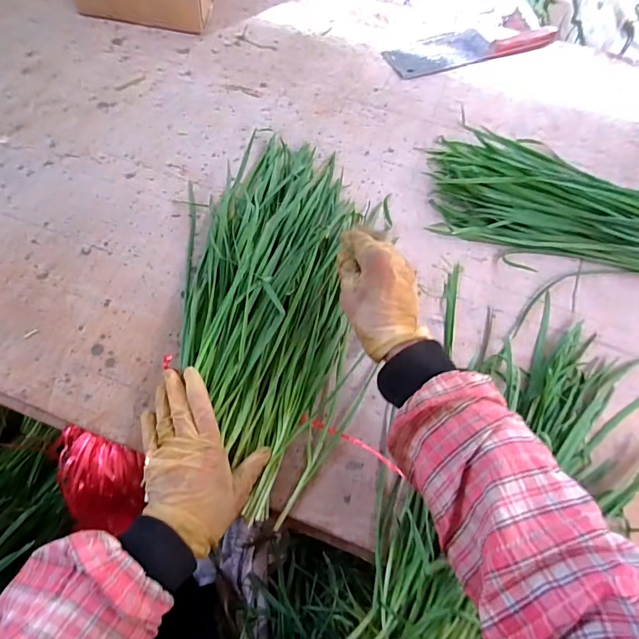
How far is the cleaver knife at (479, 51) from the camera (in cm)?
68.6
